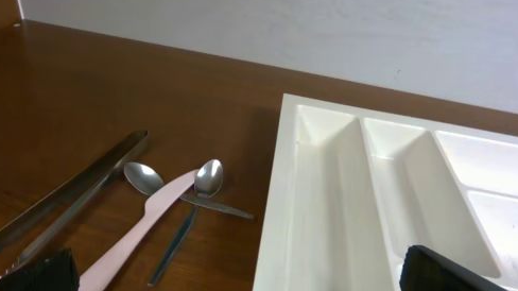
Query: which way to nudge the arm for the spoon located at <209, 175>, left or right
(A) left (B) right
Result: (A) left
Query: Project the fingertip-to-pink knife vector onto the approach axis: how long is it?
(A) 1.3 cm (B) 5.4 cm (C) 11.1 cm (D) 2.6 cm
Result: (C) 11.1 cm
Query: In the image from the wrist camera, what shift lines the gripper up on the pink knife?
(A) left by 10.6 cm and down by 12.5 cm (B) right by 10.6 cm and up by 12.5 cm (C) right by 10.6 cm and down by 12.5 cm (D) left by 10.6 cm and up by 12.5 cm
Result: (A) left by 10.6 cm and down by 12.5 cm
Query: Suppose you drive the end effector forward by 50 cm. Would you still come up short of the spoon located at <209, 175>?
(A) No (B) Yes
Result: (A) No
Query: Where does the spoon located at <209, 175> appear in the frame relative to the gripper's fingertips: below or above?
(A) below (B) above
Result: (B) above
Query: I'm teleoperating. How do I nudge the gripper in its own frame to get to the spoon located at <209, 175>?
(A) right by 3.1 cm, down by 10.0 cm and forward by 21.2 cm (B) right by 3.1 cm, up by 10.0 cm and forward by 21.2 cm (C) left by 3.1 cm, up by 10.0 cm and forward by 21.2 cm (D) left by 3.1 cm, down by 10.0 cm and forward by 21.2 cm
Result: (D) left by 3.1 cm, down by 10.0 cm and forward by 21.2 cm
